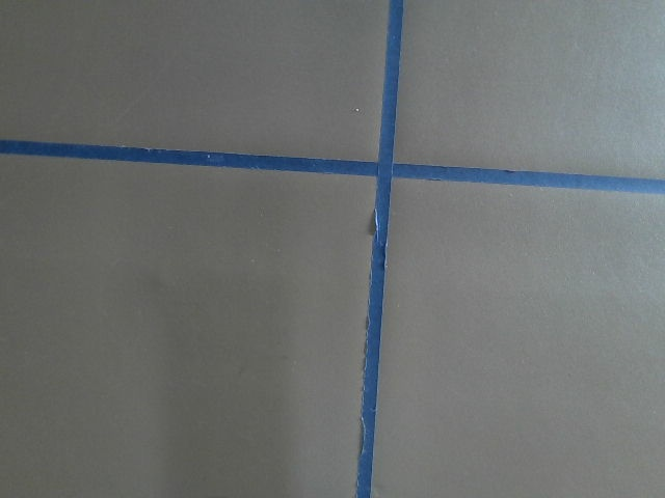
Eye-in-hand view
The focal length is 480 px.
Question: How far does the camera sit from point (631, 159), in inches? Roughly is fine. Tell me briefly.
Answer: Along the camera's viewing axis, point (631, 159) is 13 inches out.

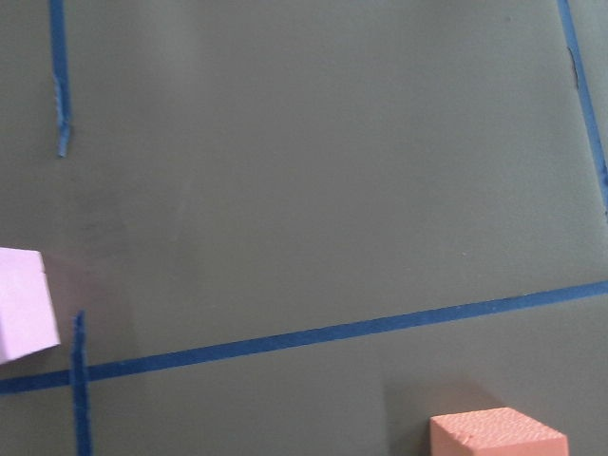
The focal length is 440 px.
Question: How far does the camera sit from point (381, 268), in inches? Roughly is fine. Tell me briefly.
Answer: Along the camera's viewing axis, point (381, 268) is 13 inches out.

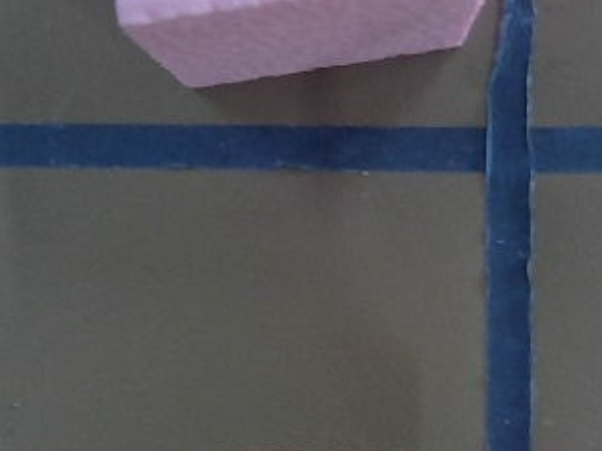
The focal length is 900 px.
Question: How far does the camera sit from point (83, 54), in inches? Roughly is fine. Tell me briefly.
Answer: Along the camera's viewing axis, point (83, 54) is 8 inches out.

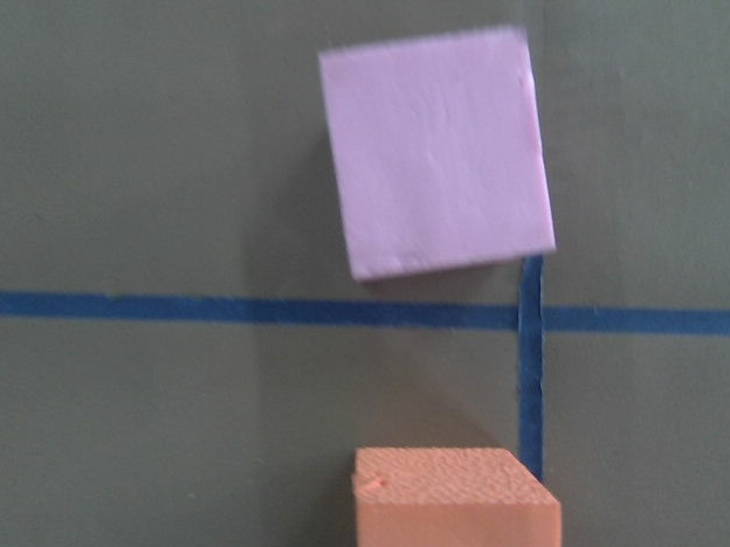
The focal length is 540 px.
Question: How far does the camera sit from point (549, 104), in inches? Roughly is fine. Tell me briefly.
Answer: Along the camera's viewing axis, point (549, 104) is 8 inches out.

